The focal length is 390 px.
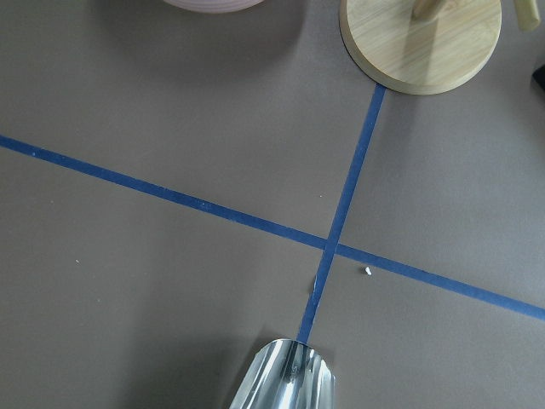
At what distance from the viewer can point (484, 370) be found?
1.150 feet

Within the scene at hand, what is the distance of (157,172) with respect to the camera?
36.3 centimetres

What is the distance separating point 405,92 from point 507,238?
16.3 cm

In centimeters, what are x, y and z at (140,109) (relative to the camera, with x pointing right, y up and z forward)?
(-12.4, 8.8, 36.7)

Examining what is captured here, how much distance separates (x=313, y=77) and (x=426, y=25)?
0.112 meters

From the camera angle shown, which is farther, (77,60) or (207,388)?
(77,60)

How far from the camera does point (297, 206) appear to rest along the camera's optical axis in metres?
0.361

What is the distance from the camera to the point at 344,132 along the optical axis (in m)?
0.367

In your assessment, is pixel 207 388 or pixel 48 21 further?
pixel 48 21

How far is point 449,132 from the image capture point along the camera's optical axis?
1.205 ft

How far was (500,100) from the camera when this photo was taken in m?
0.370

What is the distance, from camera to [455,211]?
362mm

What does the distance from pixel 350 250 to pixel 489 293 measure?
0.131 m

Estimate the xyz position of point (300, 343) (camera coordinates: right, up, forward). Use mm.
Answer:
(23, -124, 347)

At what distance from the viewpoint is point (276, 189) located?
362 mm

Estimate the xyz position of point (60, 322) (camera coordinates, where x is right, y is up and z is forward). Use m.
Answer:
(-0.190, -0.107, 0.352)

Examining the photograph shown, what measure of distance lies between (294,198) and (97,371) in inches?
9.20

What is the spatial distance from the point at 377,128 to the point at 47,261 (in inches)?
12.84

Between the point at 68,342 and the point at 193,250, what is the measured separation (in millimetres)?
137

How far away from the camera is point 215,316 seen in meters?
0.353
